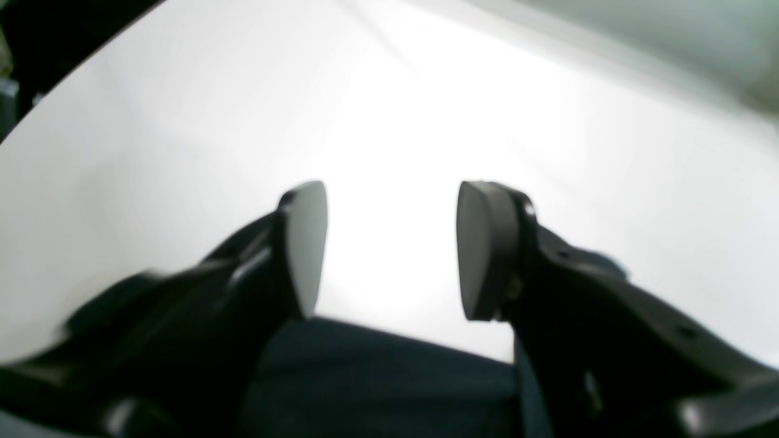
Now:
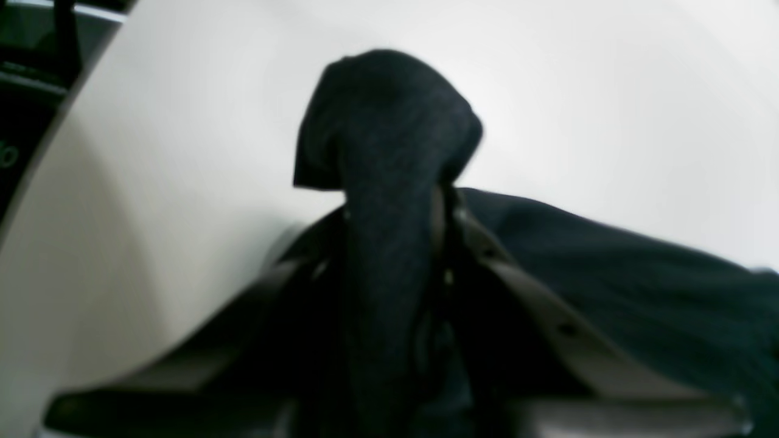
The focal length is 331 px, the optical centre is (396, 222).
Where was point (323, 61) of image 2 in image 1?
[157, 165]
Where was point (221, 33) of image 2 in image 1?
[77, 142]
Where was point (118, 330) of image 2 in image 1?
out of view
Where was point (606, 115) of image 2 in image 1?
[411, 216]
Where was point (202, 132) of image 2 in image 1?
[22, 219]
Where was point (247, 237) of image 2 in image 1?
[21, 312]
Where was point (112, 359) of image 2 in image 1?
out of view
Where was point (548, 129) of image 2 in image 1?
[350, 226]
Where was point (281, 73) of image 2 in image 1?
[115, 174]
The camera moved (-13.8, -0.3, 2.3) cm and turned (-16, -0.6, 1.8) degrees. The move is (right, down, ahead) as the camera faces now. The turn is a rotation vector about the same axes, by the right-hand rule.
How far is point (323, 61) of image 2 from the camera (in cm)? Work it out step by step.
Match in image 1: (157, 165)
Lens distortion: small
Corrected for the turn = (157, 165) rotated by (16, 0.6, -1.8) degrees = (138, 72)
Disparity in x = 138 - 323 = -185 px
Pixels from centre = 138 - 396 = -258 px
Depth = (focal length · move right - pixels from centre · move ahead) / disparity = (331 · (-13.8) - (-258) · 2.3) / (-185) = (-4567.8 - (-593.4)) / (-185) = -3974.4 / (-185) = 21.5 cm
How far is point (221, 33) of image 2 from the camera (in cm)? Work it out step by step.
Match in image 1: (77, 142)
Lens distortion: small
Corrected for the turn = (77, 142) rotated by (16, 0.6, -1.8) degrees = (44, 47)
Disparity in x = 44 - 221 = -177 px
Pixels from centre = 44 - 396 = -352 px
Depth = (focal length · move right - pixels from centre · move ahead) / disparity = (331 · (-13.8) - (-352) · 2.3) / (-177) = (-4567.8 - (-809.6)) / (-177) = -3758.2 / (-177) = 21.2 cm
